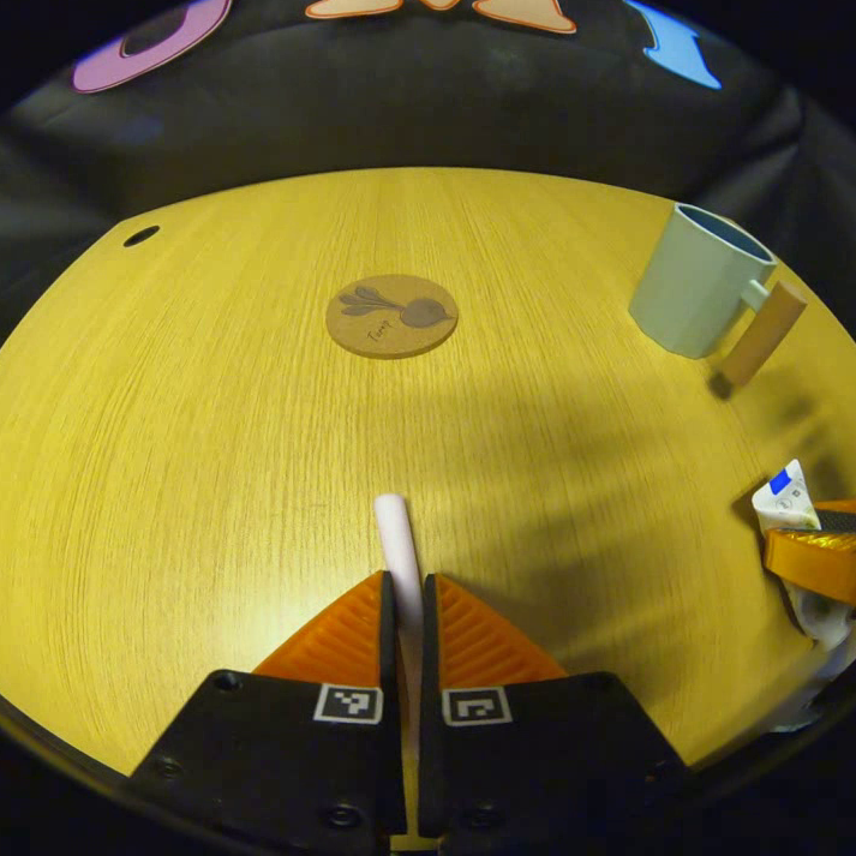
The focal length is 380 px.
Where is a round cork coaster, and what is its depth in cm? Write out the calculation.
Position in the image: (391, 316)
Endpoints: (325, 316), (458, 316)
Apparent span = 458 − 325 = 133 px
Actual span ≈ 7.6 cm
Distance from the camera = focal length × actual span ÷ apparent span = 380 × 7.6 ÷ 133 = 21.7 cm
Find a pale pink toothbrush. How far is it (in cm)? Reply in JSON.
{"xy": [395, 538], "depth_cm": 14.1}
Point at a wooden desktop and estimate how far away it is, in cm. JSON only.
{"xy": [186, 448], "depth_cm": 16.6}
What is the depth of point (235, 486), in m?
0.156
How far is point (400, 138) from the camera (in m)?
0.387
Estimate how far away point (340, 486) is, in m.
0.157
